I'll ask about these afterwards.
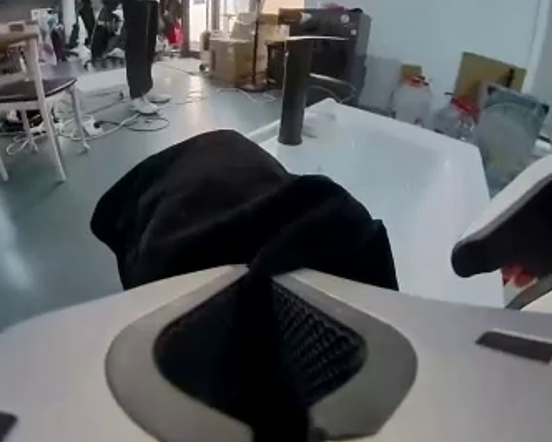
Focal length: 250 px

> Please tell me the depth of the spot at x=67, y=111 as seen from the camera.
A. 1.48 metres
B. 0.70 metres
A.
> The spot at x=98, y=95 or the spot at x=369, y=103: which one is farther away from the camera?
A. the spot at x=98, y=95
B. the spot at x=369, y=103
B.
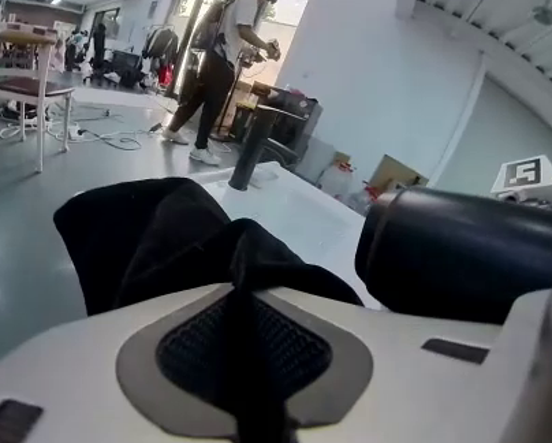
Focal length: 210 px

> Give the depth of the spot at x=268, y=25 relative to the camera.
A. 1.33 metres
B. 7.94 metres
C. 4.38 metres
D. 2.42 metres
D.
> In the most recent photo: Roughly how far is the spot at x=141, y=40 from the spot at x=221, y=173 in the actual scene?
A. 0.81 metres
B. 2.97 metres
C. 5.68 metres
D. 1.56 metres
C.
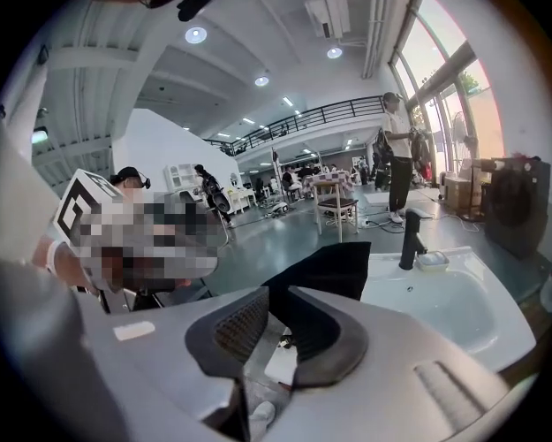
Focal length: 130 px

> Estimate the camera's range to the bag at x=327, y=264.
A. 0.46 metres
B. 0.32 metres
B.
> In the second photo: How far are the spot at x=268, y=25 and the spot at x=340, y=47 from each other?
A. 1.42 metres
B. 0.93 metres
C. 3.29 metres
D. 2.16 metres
A.
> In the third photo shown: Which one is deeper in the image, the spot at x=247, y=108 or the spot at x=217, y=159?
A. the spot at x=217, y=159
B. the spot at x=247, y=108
B.
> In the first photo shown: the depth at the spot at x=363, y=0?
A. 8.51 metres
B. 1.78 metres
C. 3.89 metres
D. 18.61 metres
B.
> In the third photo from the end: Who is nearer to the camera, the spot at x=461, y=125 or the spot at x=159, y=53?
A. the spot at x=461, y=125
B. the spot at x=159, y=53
A.
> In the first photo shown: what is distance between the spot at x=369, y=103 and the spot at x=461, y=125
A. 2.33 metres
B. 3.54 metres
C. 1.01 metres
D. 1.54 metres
C.
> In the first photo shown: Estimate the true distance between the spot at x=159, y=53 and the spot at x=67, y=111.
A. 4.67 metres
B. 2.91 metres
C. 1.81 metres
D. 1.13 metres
B.
